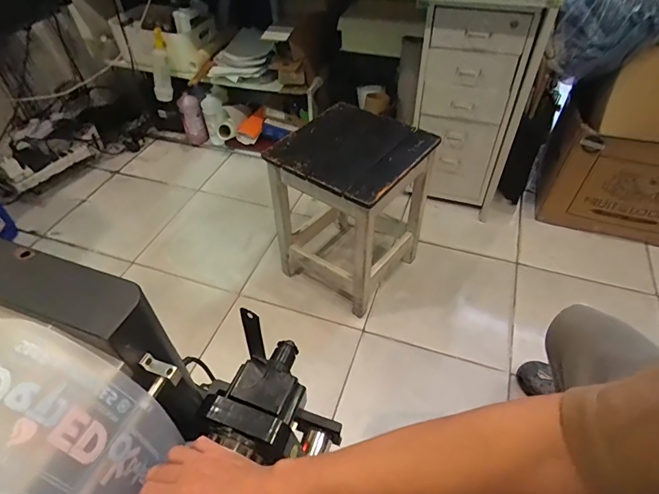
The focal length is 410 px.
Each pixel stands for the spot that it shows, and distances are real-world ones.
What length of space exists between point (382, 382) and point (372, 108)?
3.010 ft

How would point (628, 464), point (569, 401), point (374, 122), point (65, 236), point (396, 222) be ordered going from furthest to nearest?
1. point (65, 236)
2. point (396, 222)
3. point (374, 122)
4. point (569, 401)
5. point (628, 464)

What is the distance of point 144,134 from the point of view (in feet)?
6.034

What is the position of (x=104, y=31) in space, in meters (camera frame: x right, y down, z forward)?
(-0.868, -0.831, 1.592)

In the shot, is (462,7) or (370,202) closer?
(370,202)

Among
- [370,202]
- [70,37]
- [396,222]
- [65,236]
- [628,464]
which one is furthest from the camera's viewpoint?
[70,37]

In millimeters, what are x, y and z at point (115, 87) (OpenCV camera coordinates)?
(-1026, -767, 1979)

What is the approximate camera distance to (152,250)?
1.321m

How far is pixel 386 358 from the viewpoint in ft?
3.684

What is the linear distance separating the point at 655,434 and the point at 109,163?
1843 mm

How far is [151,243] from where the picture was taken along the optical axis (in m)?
1.330

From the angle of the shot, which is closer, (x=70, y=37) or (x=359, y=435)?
(x=359, y=435)

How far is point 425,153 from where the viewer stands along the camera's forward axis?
3.183ft

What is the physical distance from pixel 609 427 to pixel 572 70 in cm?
116.0

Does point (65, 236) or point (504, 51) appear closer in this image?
point (504, 51)

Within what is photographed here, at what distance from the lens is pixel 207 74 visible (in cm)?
151.8

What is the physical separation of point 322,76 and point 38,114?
3.856ft

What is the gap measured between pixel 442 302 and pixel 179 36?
51.78 inches

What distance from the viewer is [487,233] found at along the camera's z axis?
1.437 metres

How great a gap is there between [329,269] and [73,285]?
30.38 inches

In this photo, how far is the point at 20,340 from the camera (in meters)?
0.388

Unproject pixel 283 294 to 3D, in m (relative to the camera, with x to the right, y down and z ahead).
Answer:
(-0.136, 0.142, 1.232)

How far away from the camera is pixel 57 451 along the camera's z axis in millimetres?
360
